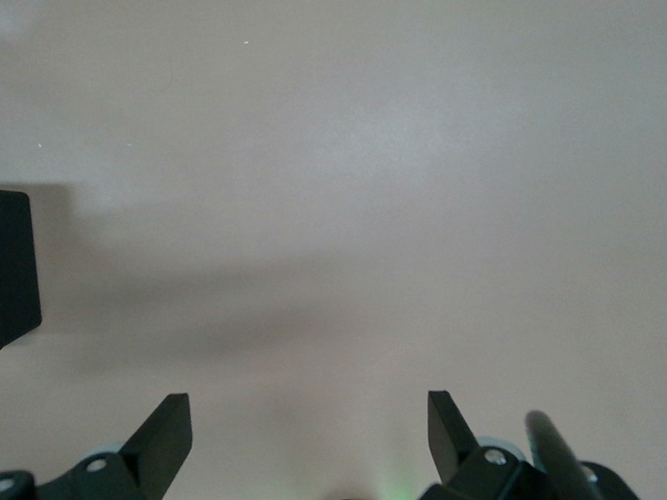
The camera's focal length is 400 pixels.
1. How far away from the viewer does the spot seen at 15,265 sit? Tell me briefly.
I'd estimate 601 millimetres.
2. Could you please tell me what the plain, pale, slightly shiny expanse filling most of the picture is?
It is a smooth, flat surface, though it isn't clear whether it is a tabletop or something else.
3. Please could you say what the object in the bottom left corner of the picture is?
It appears to be one of the gripper's fingers, with round screw heads on it.
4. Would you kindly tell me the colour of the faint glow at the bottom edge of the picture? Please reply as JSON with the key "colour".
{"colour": "green"}
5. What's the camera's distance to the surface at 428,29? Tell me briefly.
I'd estimate 609 millimetres.
